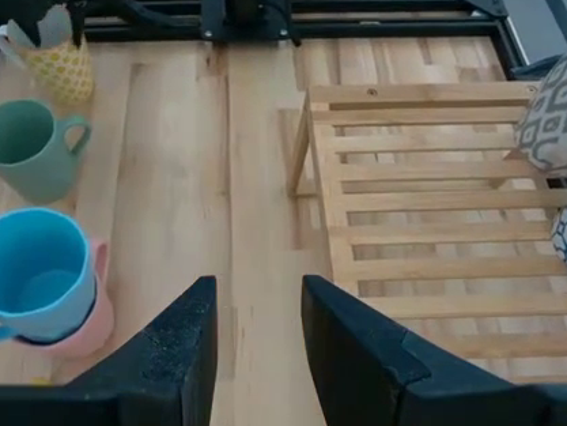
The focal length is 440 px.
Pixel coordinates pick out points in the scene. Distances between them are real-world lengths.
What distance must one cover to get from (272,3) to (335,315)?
0.624 metres

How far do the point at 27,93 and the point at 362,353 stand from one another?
2.115ft

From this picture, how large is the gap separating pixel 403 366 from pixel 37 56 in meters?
0.563

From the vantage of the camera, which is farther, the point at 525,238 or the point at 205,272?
the point at 205,272

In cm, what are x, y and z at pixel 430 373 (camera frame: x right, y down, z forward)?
(2.0, 2.2, 6.4)

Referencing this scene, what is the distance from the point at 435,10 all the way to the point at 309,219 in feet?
1.335

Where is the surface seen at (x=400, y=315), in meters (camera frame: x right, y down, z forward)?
(0.077, 0.069, 0.308)

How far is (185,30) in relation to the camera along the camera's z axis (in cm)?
62.9

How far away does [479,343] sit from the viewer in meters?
0.307

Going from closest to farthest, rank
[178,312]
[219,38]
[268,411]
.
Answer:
[178,312] < [268,411] < [219,38]

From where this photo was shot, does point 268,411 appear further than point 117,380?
Yes

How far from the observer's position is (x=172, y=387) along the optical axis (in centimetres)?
5.6

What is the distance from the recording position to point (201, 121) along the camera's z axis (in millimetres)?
577

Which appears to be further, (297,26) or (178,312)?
(297,26)

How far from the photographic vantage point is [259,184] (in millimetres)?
543

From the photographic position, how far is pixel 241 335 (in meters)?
0.456

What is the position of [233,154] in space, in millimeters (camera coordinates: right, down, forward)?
(-66, -75, 559)

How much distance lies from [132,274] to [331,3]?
495 millimetres

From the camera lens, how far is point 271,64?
63.5cm

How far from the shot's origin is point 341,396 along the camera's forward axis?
0.082 metres

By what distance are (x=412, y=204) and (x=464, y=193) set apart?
43 millimetres

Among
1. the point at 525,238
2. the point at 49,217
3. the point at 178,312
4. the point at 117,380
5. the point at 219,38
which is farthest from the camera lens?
the point at 219,38

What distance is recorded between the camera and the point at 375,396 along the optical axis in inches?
2.72
